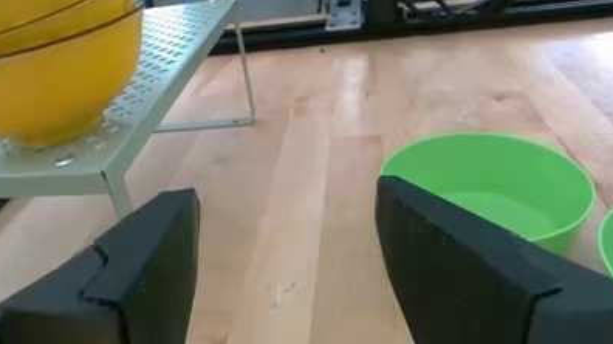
Query: How far off are the gripper fingertips from the plain green mini bowl @ [505, 177]?
Result: Roughly 0.296 m
